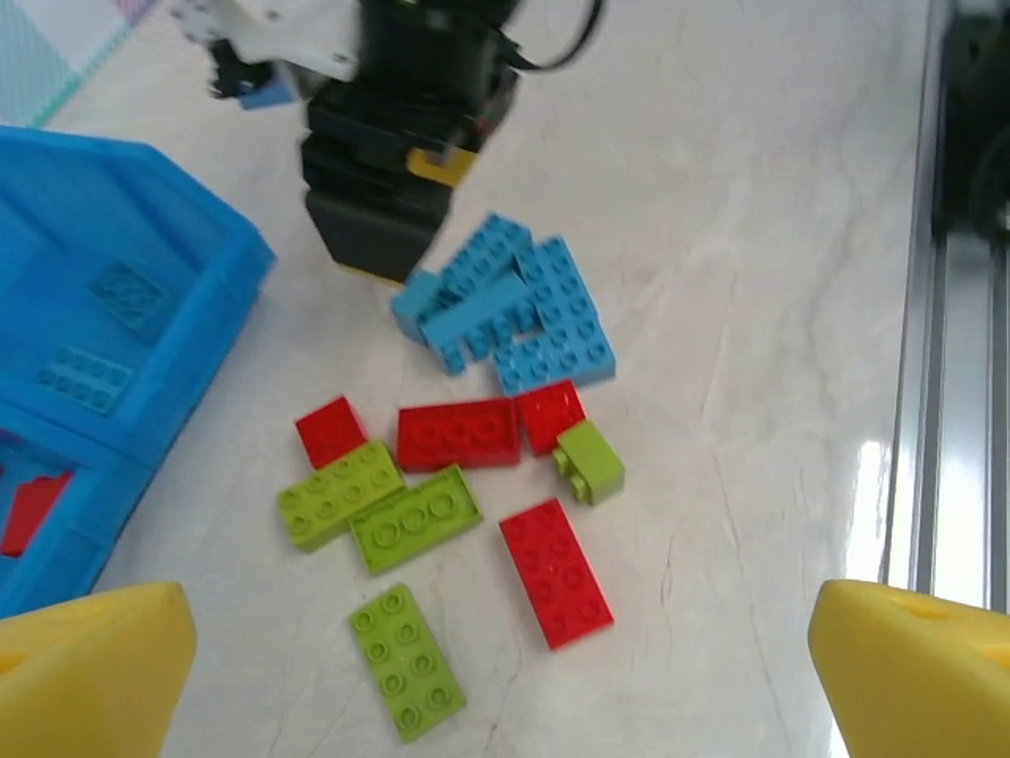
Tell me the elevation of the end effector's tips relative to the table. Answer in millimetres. 218 mm
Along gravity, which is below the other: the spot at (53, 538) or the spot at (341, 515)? The spot at (341, 515)
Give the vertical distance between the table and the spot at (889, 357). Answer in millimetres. 0 mm
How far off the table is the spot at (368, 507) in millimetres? 16 mm
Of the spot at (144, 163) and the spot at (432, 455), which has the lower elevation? The spot at (432, 455)
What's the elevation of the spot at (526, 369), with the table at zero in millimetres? 19 mm
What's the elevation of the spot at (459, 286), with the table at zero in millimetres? 21 mm
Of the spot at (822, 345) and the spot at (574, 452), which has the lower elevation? The spot at (822, 345)
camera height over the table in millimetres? 315 mm
